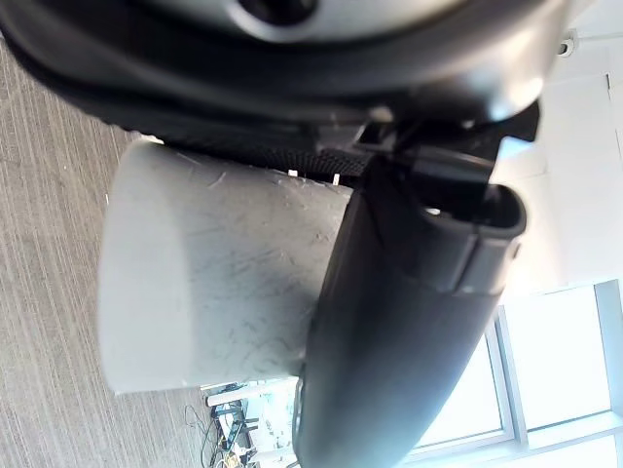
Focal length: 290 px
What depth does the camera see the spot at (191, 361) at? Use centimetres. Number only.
7.7

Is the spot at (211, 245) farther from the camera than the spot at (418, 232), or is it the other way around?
spot at (211, 245)

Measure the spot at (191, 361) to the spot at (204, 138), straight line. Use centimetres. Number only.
5.5

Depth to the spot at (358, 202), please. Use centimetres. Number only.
6.2

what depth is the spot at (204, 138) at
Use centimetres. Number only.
6.6

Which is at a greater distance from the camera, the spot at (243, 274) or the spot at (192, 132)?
spot at (243, 274)

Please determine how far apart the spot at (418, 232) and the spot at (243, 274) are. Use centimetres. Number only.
5.0

